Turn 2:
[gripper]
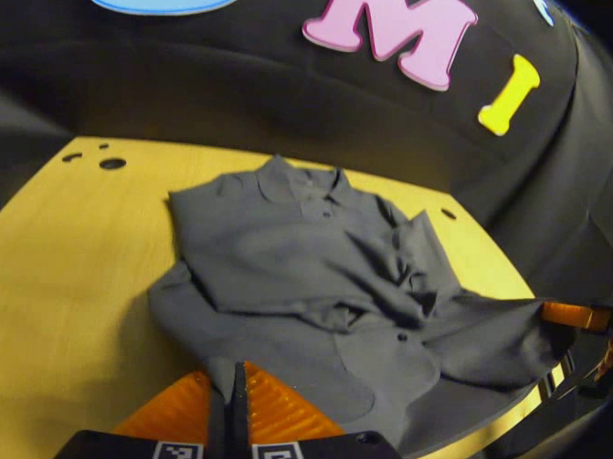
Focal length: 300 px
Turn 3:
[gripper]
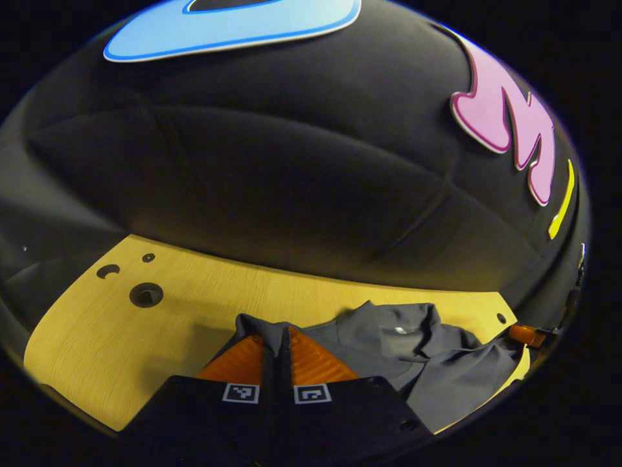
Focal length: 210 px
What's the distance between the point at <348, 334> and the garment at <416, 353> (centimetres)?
13.4 cm
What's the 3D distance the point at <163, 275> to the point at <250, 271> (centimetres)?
15.3 cm
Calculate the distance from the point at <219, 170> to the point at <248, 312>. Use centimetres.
21.9 cm
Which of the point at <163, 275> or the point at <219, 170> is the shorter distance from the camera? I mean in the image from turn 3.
The point at <219, 170>
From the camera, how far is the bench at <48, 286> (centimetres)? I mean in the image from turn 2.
22.0 cm
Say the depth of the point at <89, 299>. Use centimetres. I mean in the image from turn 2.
23.4 cm
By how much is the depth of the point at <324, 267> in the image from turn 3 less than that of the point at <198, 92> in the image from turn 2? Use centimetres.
14.5 cm
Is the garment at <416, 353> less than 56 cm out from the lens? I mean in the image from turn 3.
Yes
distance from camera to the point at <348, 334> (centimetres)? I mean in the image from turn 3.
26.3 cm
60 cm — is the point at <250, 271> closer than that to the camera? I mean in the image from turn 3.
Yes
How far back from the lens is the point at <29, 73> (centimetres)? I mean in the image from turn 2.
29.7 cm
